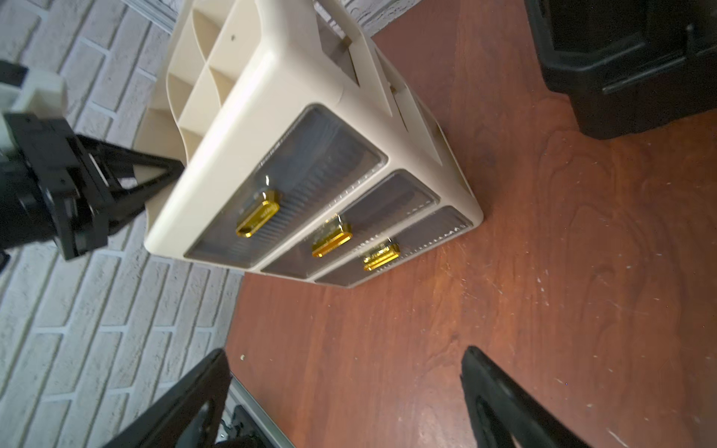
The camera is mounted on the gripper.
> depth of the black toolbox seen at 628,55
About 132 millimeters.
> Is the black toolbox seen at 628,55 higher or lower than the gripper's aim point in the wrist camera, and by what distance?
Up 101 millimeters.
> In which direction and by how much should the end effector translate sideways to align with the black toolbox seen at 628,55?
Right 146 millimeters.
